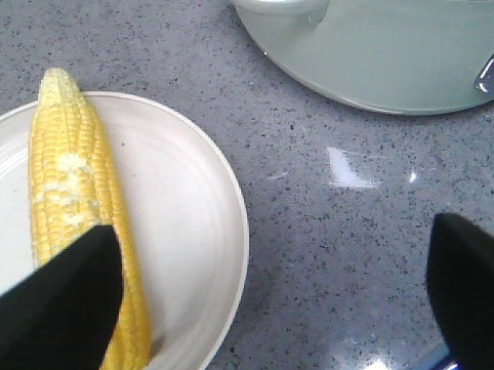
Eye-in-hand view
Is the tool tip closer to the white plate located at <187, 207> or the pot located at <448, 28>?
pot
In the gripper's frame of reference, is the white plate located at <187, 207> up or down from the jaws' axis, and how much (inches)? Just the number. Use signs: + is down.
3.7
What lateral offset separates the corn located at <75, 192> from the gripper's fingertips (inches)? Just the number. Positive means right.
-4.1
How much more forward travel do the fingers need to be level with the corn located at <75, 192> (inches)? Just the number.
5.6
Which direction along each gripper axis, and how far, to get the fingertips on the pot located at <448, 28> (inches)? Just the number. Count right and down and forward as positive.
3.5, -0.9, 5.9
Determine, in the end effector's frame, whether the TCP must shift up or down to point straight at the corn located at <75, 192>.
down
